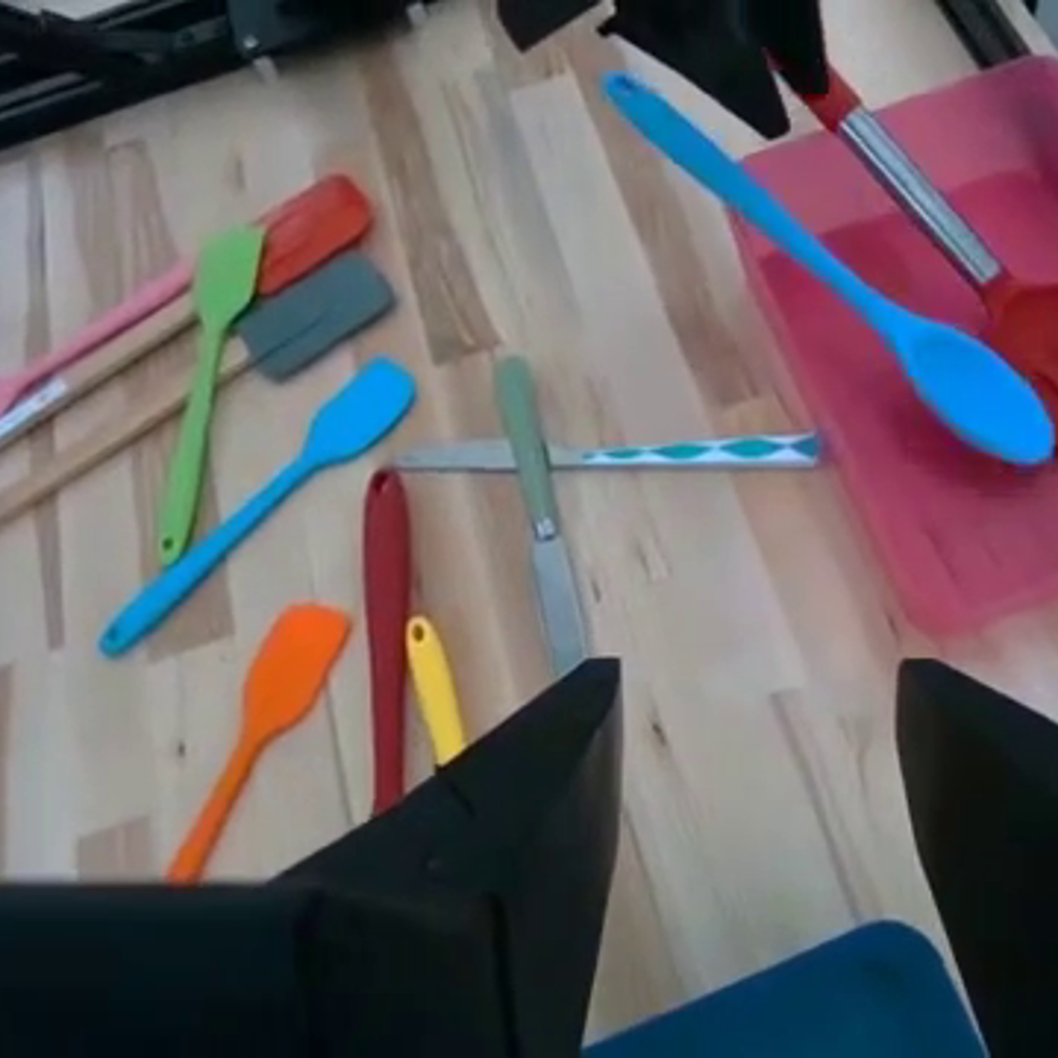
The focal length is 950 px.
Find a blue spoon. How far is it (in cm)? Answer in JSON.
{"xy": [368, 407], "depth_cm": 51.7}
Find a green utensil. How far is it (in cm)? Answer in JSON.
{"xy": [233, 251], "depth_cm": 56.0}
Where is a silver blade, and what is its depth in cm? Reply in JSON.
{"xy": [559, 603], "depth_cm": 46.1}
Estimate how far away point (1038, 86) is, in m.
0.48
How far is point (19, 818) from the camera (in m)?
0.45
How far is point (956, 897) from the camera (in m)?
0.09
